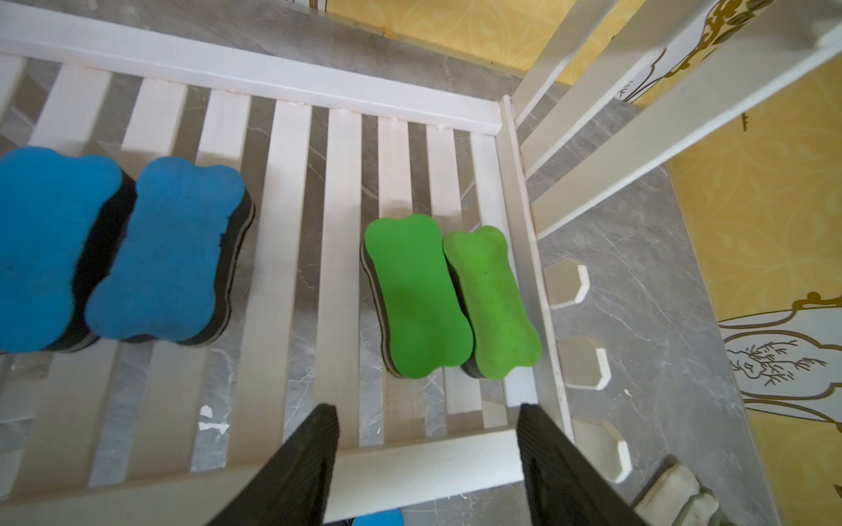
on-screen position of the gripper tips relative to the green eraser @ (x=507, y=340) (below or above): below
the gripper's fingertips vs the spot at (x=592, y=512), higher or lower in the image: higher
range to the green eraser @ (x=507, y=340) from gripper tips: 6 cm
